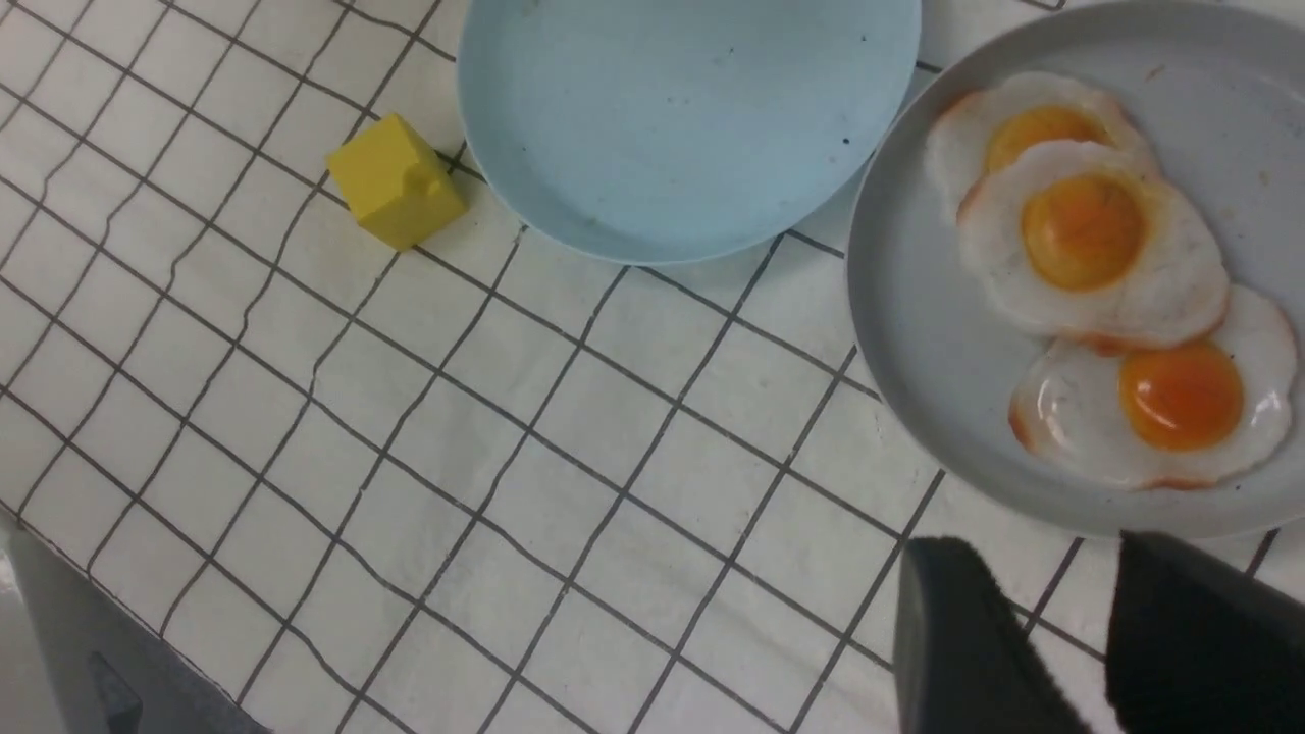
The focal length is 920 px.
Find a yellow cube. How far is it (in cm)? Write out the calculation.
Location: (395, 181)
Opposite edges: (351, 212), (438, 155)
Size in pixels = sqrt((438 - 351)^2 + (212 - 155)^2) = 104 px
Physical size: about 4.2 cm
Distance from the camera = focal length * physical size / size in pixels = 920 * 4.2 / 104 = 37.2 cm
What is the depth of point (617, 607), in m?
0.344
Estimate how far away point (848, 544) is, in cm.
32.8
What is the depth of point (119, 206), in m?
0.445
